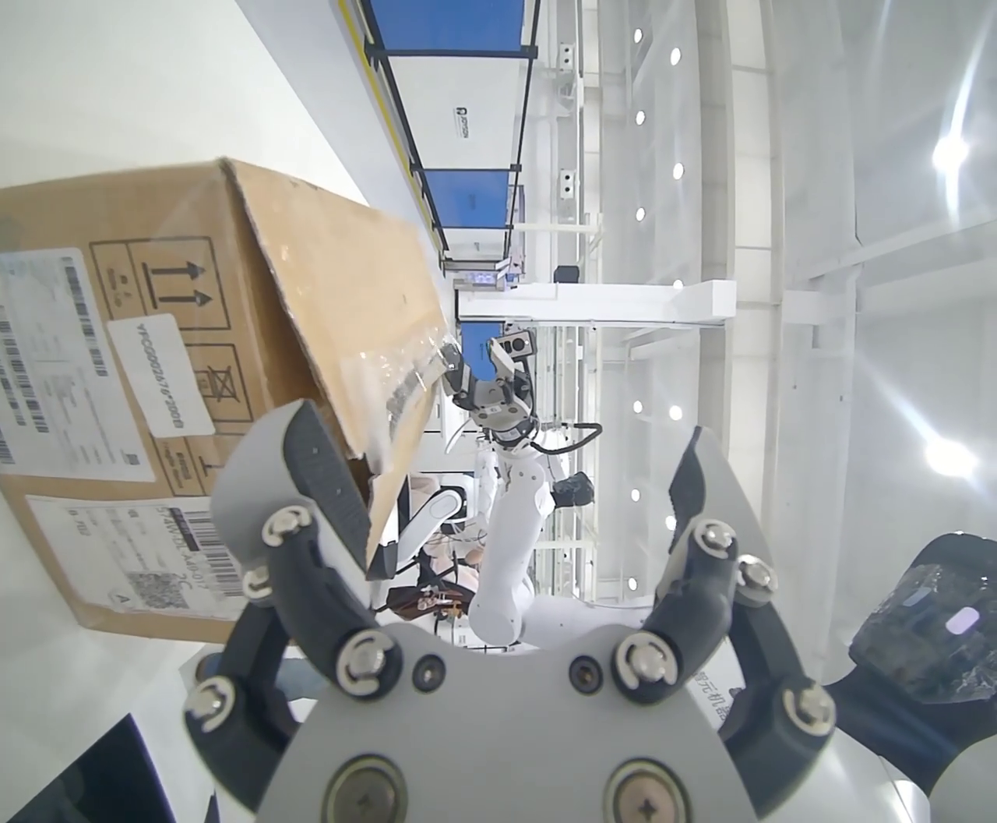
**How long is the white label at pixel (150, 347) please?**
4.9 centimeters

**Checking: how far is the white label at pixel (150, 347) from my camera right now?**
13.6 centimeters

